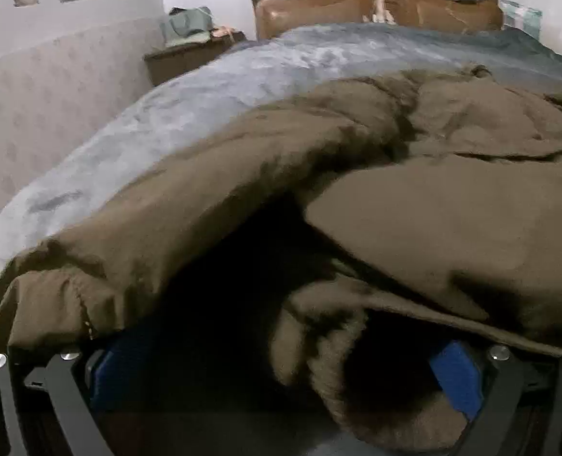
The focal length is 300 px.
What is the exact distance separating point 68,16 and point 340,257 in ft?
5.91

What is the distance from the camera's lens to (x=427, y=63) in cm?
70.3

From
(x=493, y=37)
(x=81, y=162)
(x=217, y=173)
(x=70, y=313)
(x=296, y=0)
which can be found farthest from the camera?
(x=296, y=0)

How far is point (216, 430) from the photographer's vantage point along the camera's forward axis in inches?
4.13

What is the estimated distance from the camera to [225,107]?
1.567ft

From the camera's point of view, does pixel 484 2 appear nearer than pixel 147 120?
No

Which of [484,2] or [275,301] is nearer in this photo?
[275,301]

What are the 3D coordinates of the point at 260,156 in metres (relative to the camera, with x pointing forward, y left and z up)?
(0.107, 0.007, 0.026)

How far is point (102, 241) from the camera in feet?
0.28

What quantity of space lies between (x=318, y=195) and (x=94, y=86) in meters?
1.76

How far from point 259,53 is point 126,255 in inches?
46.86

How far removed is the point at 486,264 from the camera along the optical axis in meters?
0.07

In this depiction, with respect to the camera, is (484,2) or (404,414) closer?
(404,414)

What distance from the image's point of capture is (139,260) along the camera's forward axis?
0.08 meters

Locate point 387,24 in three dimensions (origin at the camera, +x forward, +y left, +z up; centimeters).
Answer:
(136.1, -62.2, 117.4)

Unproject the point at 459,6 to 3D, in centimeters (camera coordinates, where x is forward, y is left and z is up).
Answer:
(127.5, -118.1, 142.9)

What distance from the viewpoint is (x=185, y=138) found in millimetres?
387

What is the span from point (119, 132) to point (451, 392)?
0.59 m

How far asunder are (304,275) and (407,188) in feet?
0.17

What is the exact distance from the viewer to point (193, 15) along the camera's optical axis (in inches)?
65.36

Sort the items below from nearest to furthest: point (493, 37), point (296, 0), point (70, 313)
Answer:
point (70, 313), point (493, 37), point (296, 0)

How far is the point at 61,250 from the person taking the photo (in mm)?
86

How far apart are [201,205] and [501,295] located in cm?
9.8
